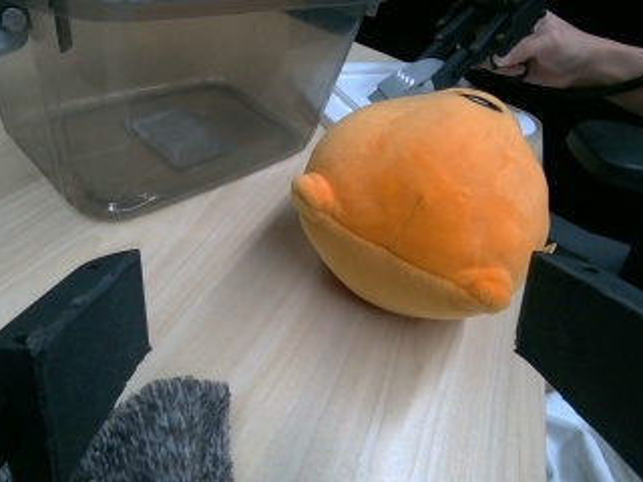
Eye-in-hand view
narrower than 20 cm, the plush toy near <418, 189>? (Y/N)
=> Y
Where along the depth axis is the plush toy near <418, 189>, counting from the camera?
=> Around 189 mm
